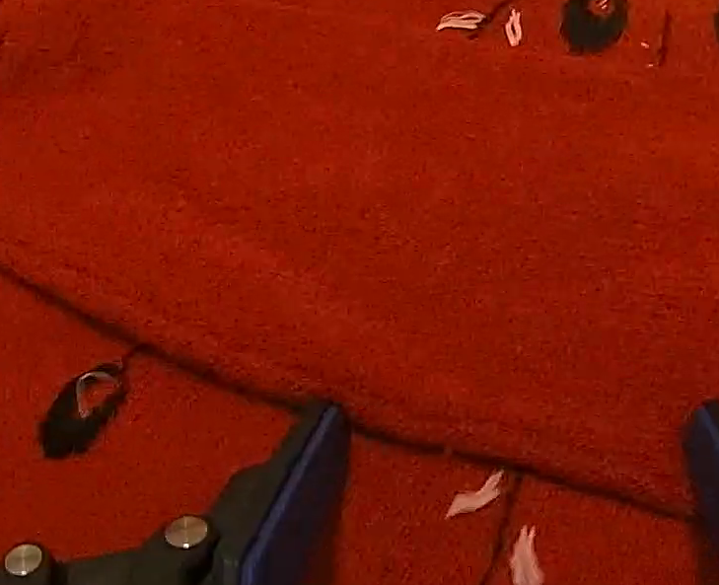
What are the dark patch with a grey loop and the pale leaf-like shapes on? They are on the large piece of fabric.
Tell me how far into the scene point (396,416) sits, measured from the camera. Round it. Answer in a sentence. The distance between the lens and point (396,416) is 12 cm.
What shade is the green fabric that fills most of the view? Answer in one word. Red
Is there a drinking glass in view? No, there isn't one.
